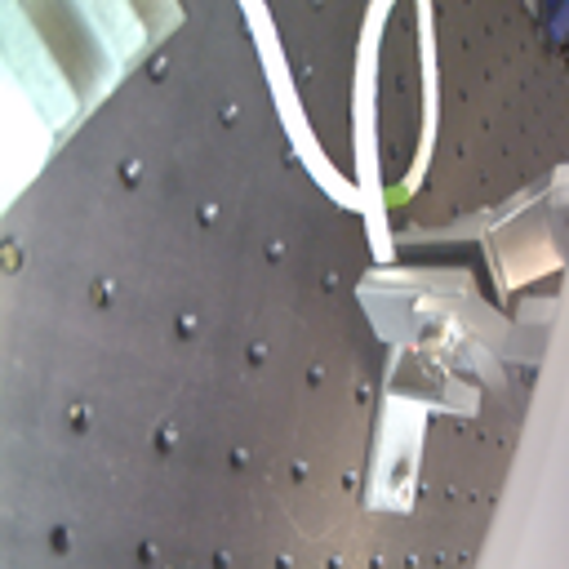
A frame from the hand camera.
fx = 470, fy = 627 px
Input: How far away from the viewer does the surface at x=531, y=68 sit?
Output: About 28 centimeters.
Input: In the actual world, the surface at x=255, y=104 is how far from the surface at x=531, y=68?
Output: 24 centimeters
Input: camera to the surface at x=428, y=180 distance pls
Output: Its depth is about 20 centimeters.
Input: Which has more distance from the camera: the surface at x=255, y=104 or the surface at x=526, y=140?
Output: I think the surface at x=526, y=140.
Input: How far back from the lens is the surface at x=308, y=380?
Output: Looks like 16 centimeters.
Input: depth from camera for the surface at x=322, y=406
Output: Its depth is about 16 centimeters.
